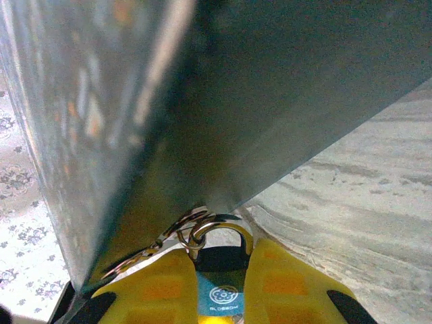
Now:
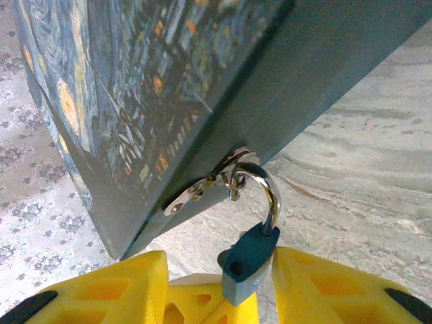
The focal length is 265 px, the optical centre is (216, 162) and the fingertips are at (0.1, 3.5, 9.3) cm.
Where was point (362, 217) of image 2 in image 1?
[337, 278]
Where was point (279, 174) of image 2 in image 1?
[255, 221]
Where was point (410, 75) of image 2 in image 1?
[374, 132]
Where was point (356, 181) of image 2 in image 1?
[329, 239]
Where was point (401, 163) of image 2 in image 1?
[372, 225]
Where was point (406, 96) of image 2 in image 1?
[371, 153]
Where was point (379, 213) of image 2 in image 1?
[354, 276]
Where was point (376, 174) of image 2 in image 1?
[348, 233]
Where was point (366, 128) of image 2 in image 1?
[334, 183]
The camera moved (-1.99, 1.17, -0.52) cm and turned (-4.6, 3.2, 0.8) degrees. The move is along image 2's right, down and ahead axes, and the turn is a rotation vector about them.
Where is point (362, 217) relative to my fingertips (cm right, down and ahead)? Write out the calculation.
In image 1: (337, 278)
Lens distortion: small
Without the rotation = (337, 278) rotated by (4.6, -3.2, -0.8) degrees = (318, 250)
Shift in x = 318 − 362 = -44 px
Pixels from centre = 318 − 216 = 102 px
Depth = (focal length × move right − pixels from centre × move ahead) ÷ shift = (265 × (-1.99) − 102 × (-0.52)) ÷ (-44) = (-527.35 − (-53.04)) ÷ (-44) = -474.31 ÷ (-44) = 10.8 cm
Right of the camera = (x − centre x) × depth ÷ focal length = (362 − 216) × 10.8 ÷ 265 = 6.0 cm
Down from the camera = (y − centre y) × depth ÷ focal length = (217 − 162) × 10.8 ÷ 265 = 2.2 cm
Offset = (right, down, depth) − fingertips = (6.0, 2.2, 10.8) − (0.1, 3.5, 9.3) = (5.9, -1.3, 1.5) cm
If I closed now, would that point be between the fingertips? no
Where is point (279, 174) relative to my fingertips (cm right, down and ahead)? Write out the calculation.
In image 1: (255, 221)
Lens distortion: small
Without the rotation = (255, 221) rotated by (4.6, -3.2, -0.8) degrees = (240, 198)
Shift in x = 240 − 279 = -39 px
Pixels from centre = 240 − 216 = 24 px
Depth = (focal length × move right − pixels from centre × move ahead) ÷ shift = (265 × (-1.99) − 24 × (-0.52)) ÷ (-39) = (-527.35 − (-12.48)) ÷ (-39) = -514.87 ÷ (-39) = 13.2 cm
Right of the camera = (x − centre x) × depth ÷ focal length = (279 − 216) × 13.2 ÷ 265 = 3.1 cm
Down from the camera = (y − centre y) × depth ÷ focal length = (174 − 162) × 13.2 ÷ 265 = 0.6 cm
Offset = (right, down, depth) − fingertips = (3.1, 0.6, 13.2) − (0.1, 3.5, 9.3) = (3.0, -2.9, 3.9) cm
If I closed now, would that point be between the fingertips? no
